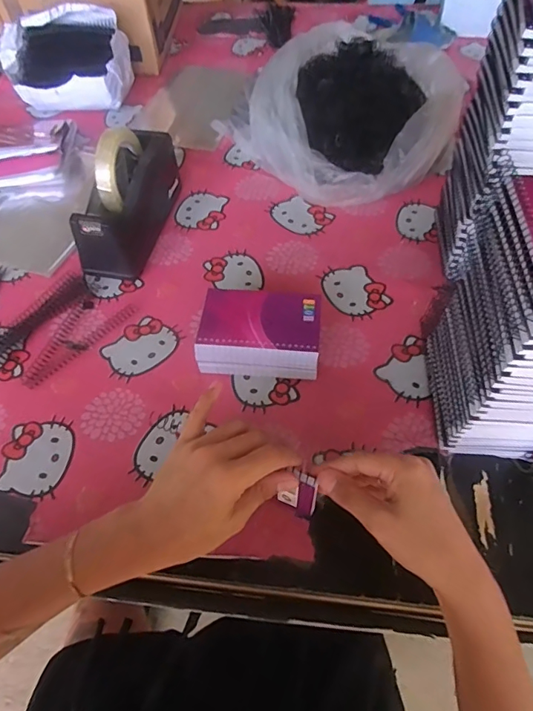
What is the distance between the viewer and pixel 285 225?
26.32 inches

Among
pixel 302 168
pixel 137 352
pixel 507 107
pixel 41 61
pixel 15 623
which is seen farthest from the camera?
pixel 41 61

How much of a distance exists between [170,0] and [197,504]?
3.625ft

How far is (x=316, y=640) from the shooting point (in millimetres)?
564

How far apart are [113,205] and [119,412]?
0.895ft

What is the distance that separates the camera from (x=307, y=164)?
0.68 meters

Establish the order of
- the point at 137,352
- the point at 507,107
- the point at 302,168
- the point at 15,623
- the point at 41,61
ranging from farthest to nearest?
1. the point at 41,61
2. the point at 302,168
3. the point at 137,352
4. the point at 507,107
5. the point at 15,623

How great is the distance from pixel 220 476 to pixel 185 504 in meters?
0.03

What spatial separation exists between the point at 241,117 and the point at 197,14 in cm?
55.5

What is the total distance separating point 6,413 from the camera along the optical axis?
1.685ft

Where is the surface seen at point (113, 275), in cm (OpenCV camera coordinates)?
(-20.6, -10.7, 62.5)

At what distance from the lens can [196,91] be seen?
0.92 meters

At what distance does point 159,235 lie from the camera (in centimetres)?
66.2

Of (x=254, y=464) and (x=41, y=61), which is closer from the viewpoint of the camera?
(x=254, y=464)

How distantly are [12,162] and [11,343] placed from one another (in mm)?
359

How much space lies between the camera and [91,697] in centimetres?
50.0

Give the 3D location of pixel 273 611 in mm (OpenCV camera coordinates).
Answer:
(6, 233, 425)

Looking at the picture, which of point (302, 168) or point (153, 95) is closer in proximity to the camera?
point (302, 168)

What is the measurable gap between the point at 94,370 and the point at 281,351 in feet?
0.73

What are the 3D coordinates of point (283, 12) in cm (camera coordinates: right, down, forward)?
(3.8, -78.0, 105.9)

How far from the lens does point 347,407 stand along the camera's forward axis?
503mm

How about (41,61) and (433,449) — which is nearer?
(433,449)

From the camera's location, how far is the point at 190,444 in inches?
14.43
